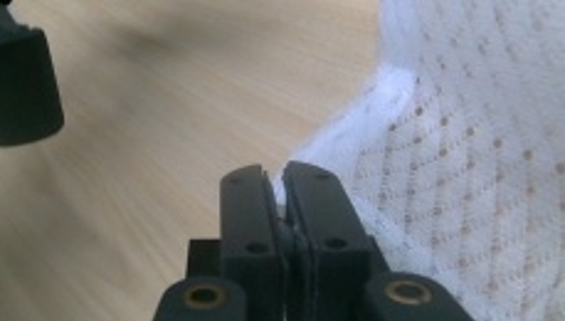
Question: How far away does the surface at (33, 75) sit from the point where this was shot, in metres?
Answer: Roughly 0.099 metres.

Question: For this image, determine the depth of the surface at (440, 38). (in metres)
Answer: It's about 0.119 metres away.

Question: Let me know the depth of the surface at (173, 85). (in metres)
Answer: Looks like 0.202 metres.

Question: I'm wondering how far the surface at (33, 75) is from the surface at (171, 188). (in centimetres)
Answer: About 8.8 centimetres.

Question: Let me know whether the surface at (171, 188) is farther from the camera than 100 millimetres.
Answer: yes

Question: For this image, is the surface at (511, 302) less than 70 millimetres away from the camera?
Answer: no

